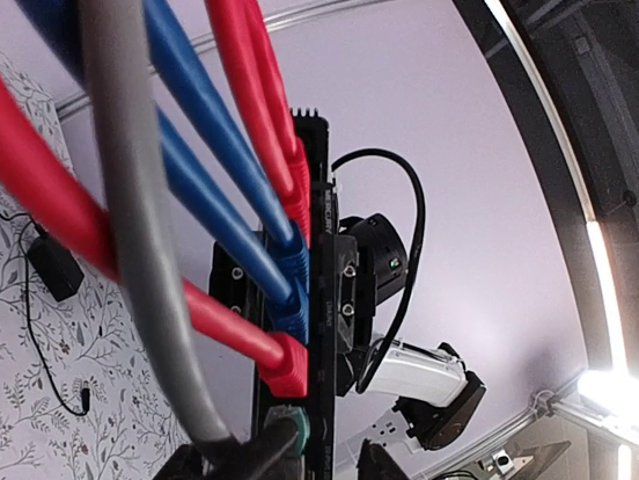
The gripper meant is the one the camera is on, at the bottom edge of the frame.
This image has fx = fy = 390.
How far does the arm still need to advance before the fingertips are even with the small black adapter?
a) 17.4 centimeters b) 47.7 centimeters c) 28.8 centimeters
c)

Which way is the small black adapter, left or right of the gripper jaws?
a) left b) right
a)

